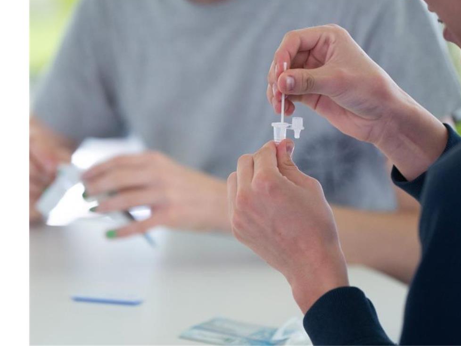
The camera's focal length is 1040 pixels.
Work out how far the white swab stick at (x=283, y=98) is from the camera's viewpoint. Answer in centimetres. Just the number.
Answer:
90.0
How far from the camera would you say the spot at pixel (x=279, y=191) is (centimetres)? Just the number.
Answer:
79.8
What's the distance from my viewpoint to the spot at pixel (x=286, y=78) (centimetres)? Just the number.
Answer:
86.4
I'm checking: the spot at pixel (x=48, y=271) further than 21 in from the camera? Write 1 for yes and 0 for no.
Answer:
1
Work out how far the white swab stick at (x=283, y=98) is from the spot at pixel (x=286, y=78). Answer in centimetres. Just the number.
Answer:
3.8
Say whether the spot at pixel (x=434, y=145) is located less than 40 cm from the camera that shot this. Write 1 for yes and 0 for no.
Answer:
0
